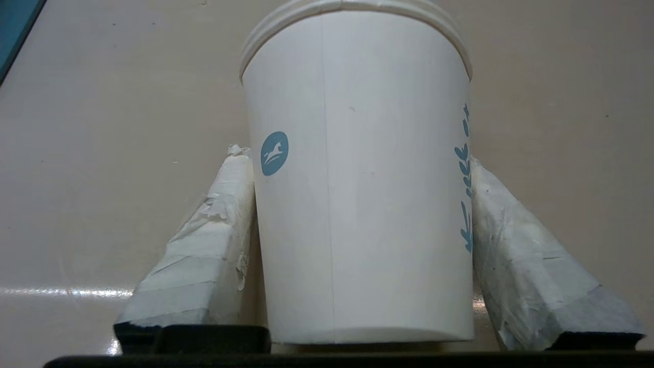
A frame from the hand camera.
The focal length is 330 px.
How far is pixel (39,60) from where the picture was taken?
17 cm
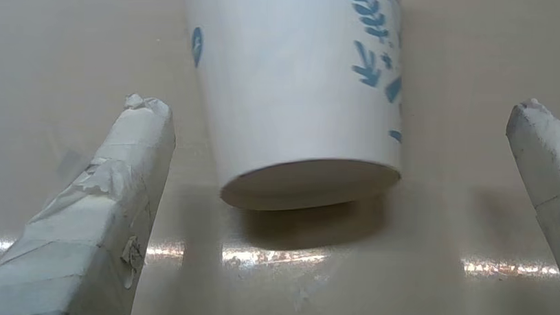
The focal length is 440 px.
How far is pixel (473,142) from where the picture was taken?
15 cm
